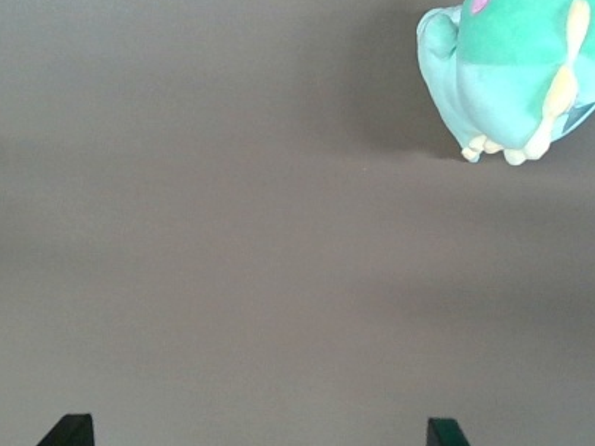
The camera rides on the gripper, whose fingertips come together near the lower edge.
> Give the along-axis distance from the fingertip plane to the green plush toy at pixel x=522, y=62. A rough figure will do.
18 cm
